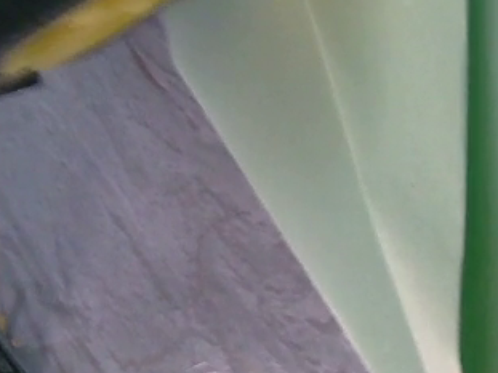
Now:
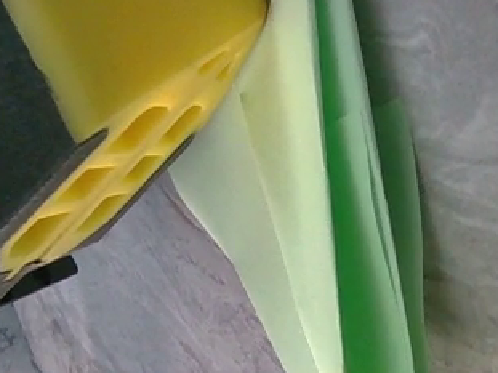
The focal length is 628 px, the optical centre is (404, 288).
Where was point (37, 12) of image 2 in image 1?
out of view
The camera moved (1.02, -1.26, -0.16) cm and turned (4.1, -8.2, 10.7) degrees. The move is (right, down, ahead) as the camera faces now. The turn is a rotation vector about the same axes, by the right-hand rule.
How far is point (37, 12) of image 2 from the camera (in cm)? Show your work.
Match in image 1: out of view, so can't triangulate
Depth ~ 8.0 cm
